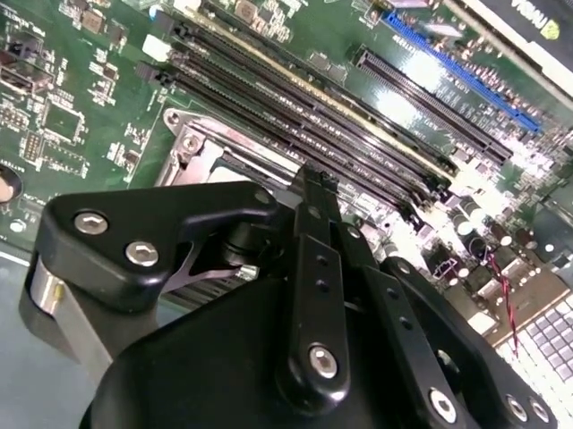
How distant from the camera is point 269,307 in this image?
79 mm

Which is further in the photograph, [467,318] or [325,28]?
[467,318]

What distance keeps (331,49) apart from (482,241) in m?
0.127

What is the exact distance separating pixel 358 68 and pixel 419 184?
6.7 cm

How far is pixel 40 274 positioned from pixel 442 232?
0.192 metres

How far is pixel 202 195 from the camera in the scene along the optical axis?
0.100 meters

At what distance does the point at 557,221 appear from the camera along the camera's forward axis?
0.619ft

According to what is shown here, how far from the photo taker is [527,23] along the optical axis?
86mm

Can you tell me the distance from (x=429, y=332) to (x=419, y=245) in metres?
0.115

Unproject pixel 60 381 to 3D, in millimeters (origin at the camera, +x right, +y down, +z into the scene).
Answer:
(-135, 101, 210)

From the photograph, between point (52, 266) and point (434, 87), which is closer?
point (52, 266)

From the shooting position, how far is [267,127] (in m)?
0.166

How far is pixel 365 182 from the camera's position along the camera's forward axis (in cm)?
18.2

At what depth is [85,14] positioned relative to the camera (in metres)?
0.143

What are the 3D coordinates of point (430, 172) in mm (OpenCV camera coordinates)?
(72, -20, 176)

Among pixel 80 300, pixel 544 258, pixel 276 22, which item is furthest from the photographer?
pixel 544 258

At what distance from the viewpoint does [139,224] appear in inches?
3.10

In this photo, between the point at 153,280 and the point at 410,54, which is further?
the point at 410,54

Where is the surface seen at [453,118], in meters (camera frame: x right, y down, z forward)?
(0.076, -0.043, 0.159)

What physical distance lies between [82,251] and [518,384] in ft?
0.334

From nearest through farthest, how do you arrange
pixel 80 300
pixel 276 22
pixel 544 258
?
pixel 80 300 < pixel 276 22 < pixel 544 258

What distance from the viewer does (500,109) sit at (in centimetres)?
16.6

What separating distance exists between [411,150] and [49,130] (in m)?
0.173
